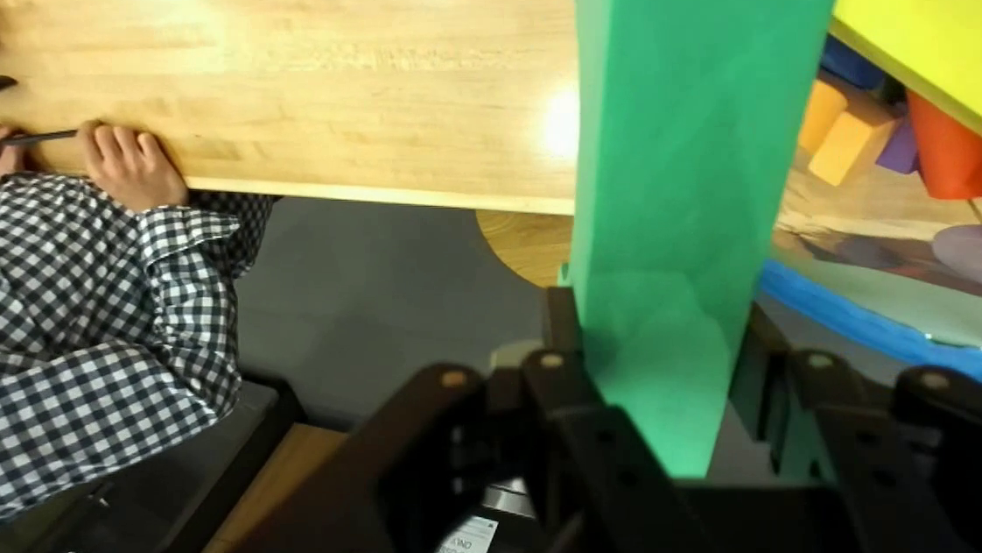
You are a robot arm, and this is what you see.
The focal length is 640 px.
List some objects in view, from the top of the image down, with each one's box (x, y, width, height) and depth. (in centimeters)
blue block: [820, 36, 65, 54], 34.6 cm
orange block: [808, 74, 91, 111], 32.6 cm
orange block: [798, 78, 49, 75], 34.3 cm
purple block: [876, 117, 42, 57], 34.3 cm

